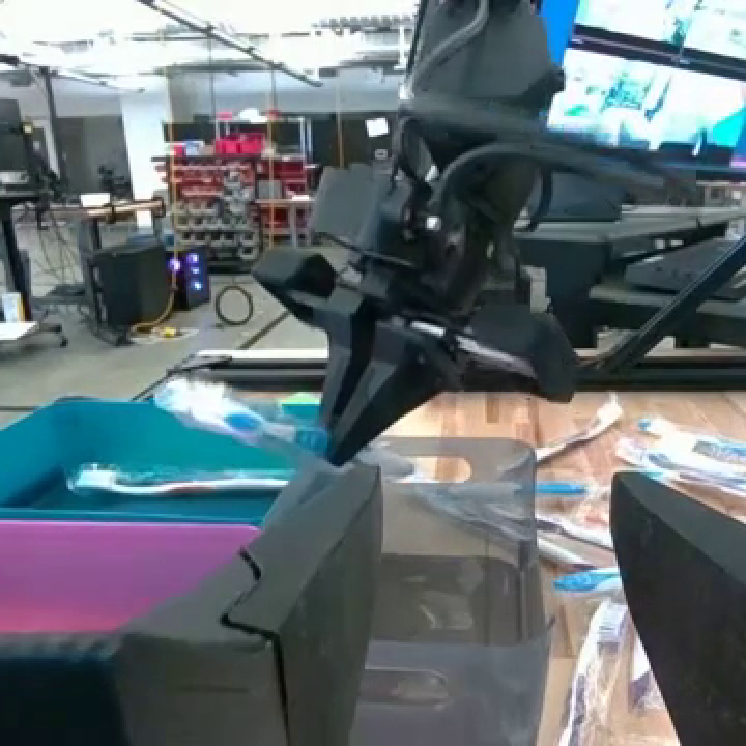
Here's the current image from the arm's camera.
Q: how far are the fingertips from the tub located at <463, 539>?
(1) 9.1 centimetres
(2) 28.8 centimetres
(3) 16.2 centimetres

(2)

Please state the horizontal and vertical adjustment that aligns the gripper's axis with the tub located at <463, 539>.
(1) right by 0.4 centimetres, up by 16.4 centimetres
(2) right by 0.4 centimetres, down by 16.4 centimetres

(2)

